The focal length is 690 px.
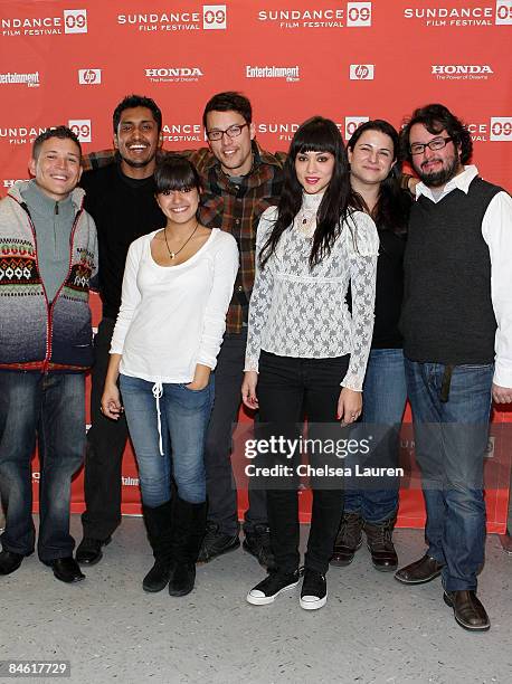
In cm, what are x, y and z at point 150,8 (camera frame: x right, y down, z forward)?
(-46, -147, 304)

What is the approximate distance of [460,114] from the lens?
299 cm

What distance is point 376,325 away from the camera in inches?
101

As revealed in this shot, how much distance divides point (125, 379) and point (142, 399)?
91 mm

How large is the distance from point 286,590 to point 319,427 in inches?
26.9

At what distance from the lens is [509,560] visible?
288 centimetres

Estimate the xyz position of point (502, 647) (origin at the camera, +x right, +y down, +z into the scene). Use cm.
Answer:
(80, 99, 223)

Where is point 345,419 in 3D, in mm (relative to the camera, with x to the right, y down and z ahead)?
(295, 255, 2271)

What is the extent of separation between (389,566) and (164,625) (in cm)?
93

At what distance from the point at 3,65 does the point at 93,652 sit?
2530 millimetres

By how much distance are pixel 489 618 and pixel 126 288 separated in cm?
171

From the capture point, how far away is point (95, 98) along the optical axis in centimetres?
314

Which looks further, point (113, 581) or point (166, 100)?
point (166, 100)

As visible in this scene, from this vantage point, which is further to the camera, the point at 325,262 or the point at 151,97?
the point at 151,97

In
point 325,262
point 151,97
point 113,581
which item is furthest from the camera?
point 151,97

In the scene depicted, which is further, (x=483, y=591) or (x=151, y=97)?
(x=151, y=97)

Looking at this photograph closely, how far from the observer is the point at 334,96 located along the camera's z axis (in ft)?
9.97

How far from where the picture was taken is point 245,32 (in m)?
3.02

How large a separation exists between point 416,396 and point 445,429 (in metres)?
0.18

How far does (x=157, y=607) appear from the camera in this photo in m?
2.45

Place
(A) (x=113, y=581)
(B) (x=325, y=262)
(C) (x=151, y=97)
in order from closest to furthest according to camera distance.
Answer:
(B) (x=325, y=262), (A) (x=113, y=581), (C) (x=151, y=97)

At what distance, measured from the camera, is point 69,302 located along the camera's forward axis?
2496mm

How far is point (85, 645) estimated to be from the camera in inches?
87.7
